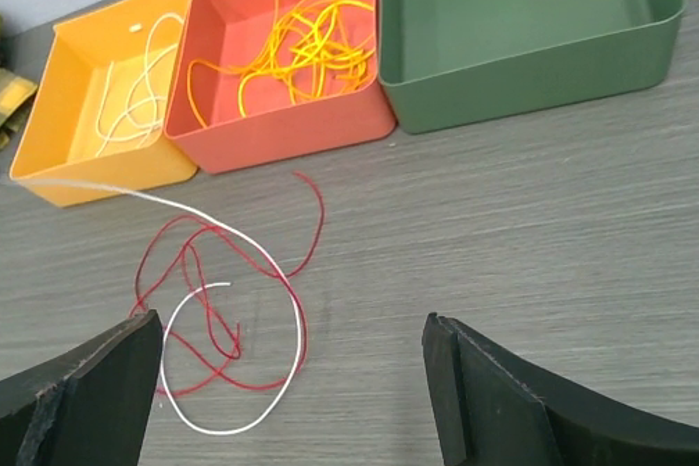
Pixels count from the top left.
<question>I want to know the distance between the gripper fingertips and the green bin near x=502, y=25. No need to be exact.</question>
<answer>about 38 centimeters</answer>
